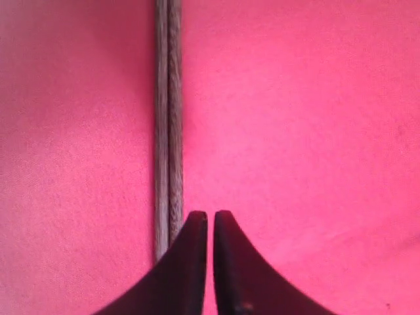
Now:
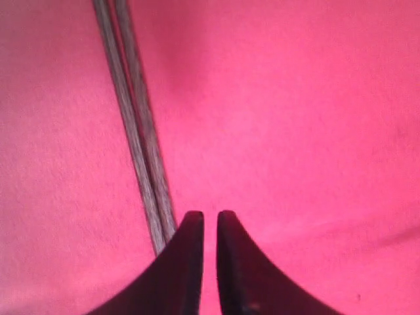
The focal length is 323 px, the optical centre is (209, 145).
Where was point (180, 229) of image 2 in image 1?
on the gripper
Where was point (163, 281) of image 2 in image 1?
on the gripper
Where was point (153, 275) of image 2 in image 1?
on the gripper
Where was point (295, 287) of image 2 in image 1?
on the gripper
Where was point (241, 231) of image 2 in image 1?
on the gripper
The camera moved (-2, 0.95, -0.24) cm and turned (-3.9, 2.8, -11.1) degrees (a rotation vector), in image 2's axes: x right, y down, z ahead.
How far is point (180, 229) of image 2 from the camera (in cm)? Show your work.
In image 1: it moves with the camera, so can't triangulate
Estimated depth ≈ 10.0 cm
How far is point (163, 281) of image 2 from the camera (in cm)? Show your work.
In image 1: it moves with the camera, so can't triangulate
Estimated depth ≈ 7.5 cm
